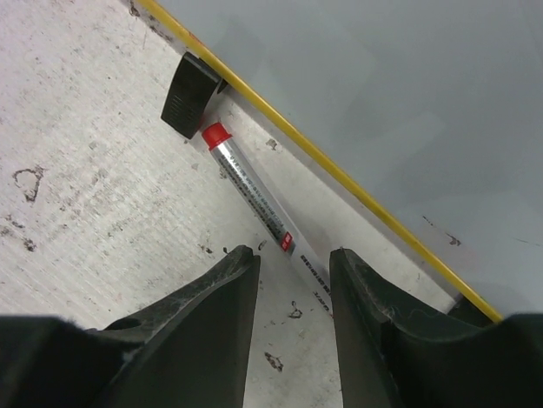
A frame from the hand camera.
Measured at the fingertips, my distance to the whiteboard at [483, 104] is 90 mm.
The gripper's remaining advance to be level with the red marker cap is 32 mm.
The horizontal offset in the image from the tool tip to the red marker cap is 30 mm to the left.
